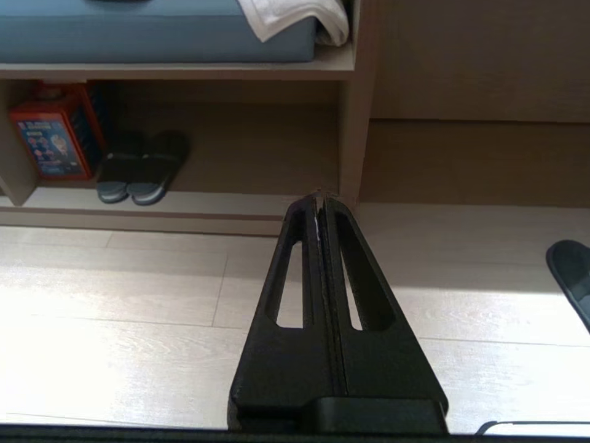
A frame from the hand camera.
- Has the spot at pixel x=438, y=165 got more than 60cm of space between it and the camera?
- yes
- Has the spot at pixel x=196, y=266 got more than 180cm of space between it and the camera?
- no
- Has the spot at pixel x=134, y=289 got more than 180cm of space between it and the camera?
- no
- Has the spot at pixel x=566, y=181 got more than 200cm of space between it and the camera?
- no
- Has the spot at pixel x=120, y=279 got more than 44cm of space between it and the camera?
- yes
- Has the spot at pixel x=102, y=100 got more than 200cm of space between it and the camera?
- no
